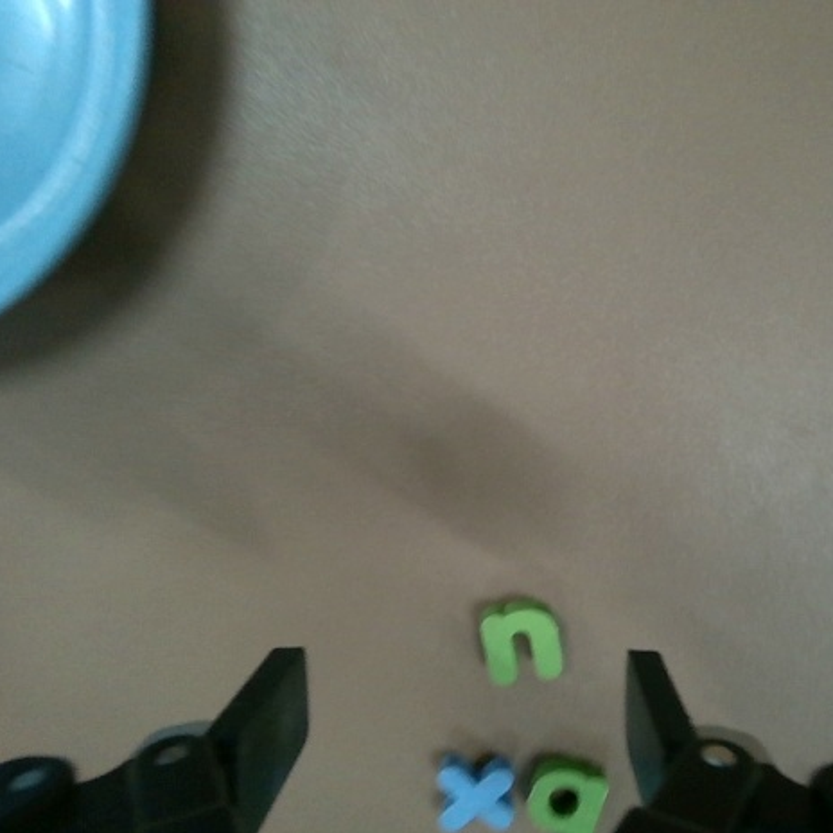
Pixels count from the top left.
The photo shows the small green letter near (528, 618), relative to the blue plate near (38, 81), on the right.
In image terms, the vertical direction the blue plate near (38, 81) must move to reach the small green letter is down.
